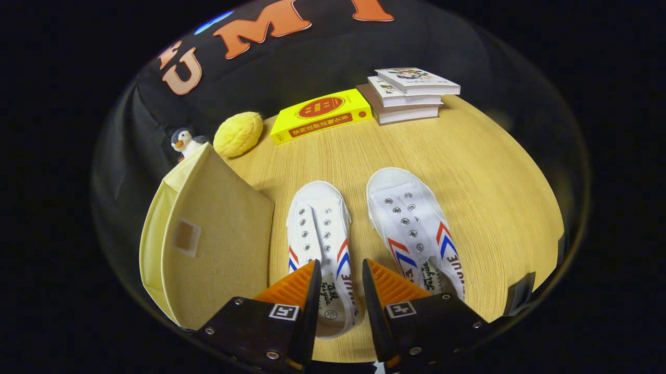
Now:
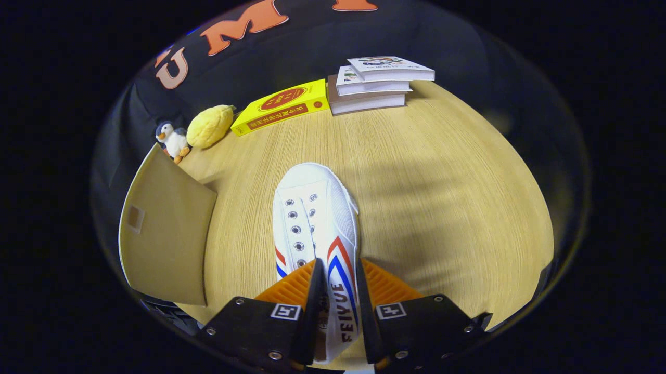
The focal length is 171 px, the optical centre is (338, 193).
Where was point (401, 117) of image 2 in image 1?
[439, 127]
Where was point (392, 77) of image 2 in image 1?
[428, 92]
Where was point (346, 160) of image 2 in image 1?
[410, 166]
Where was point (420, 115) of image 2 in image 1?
[453, 124]
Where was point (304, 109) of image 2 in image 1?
[349, 118]
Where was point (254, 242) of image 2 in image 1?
hidden
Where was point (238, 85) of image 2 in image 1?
[260, 92]
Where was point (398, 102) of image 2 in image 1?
[433, 114]
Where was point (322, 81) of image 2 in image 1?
[355, 91]
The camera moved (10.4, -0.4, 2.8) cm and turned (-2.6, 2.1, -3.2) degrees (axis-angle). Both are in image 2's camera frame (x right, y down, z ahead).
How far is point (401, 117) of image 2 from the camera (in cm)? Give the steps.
Same point in image 1: (439, 127)
Lens distortion: too large to triangulate
Estimated depth ~ 27.7 cm
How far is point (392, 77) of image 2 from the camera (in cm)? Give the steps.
Same point in image 1: (428, 92)
Lens distortion: too large to triangulate
Estimated depth ~ 24.7 cm
